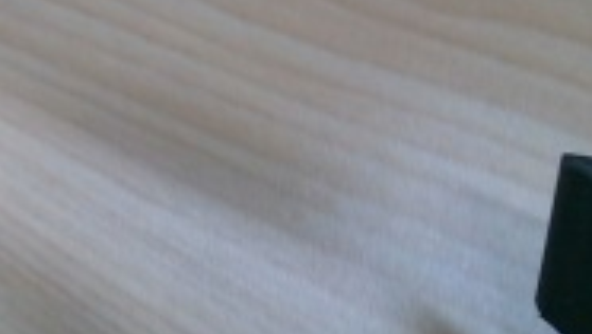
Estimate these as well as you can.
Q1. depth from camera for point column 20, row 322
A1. Roughly 118mm.

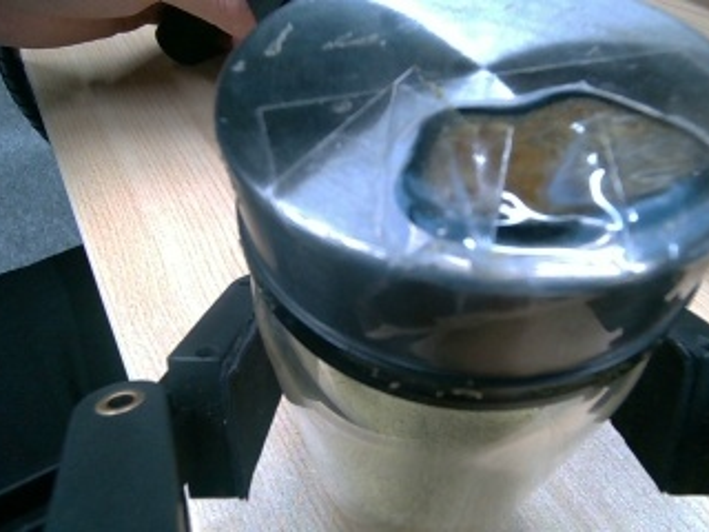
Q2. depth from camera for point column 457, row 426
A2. Roughly 61mm.

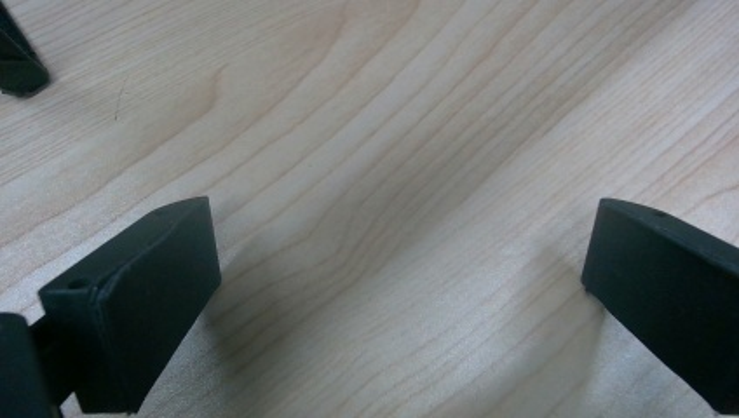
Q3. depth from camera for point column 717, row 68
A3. Roughly 166mm.

